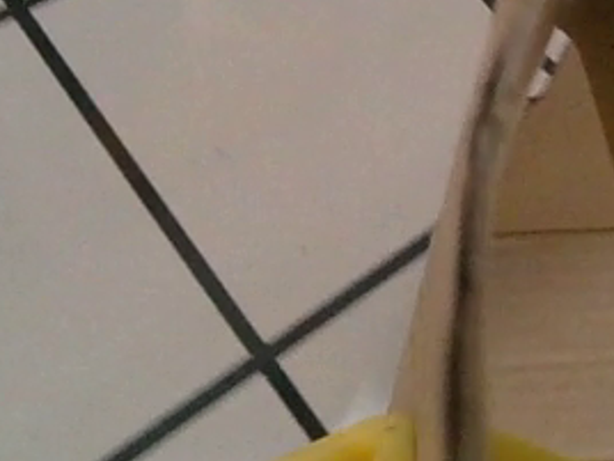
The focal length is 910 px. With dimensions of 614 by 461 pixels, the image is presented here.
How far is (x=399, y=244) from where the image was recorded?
20.2 cm

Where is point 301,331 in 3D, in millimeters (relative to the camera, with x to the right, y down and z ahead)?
(-1, 21, 194)

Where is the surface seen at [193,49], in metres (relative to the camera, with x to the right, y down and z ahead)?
(-0.026, -0.043, 0.215)

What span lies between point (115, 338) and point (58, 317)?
1.2 cm

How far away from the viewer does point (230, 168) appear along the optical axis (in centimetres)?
20.5

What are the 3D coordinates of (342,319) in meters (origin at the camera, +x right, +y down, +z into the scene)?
(0.008, 0.019, 0.195)

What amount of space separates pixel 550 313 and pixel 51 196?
10.9 cm

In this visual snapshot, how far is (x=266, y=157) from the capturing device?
0.679ft

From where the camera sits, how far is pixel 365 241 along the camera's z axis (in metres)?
0.202

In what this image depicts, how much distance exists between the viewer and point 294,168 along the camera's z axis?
20.6 cm

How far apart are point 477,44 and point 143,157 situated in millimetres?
86

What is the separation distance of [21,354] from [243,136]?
6.5 centimetres

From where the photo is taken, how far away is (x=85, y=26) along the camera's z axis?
214 mm

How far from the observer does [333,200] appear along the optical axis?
205 mm

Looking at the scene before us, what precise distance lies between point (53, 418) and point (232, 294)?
0.041m

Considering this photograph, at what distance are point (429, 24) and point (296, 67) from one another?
0.036 metres

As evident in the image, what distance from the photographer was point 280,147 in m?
0.208

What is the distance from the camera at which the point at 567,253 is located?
0.651ft
